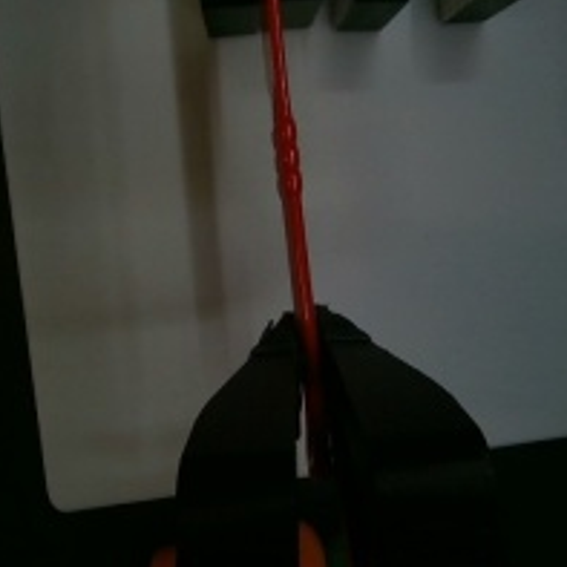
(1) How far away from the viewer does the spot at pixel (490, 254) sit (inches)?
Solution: Maybe 8.4 inches.
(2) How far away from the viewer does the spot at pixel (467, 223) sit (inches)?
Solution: Maybe 8.3 inches.
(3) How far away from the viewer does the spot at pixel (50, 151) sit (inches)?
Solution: Maybe 7.5 inches.
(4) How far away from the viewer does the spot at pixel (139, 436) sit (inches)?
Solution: Maybe 8.3 inches.
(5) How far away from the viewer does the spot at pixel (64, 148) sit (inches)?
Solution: Maybe 7.5 inches.
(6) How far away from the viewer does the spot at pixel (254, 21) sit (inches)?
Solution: Maybe 6.8 inches.
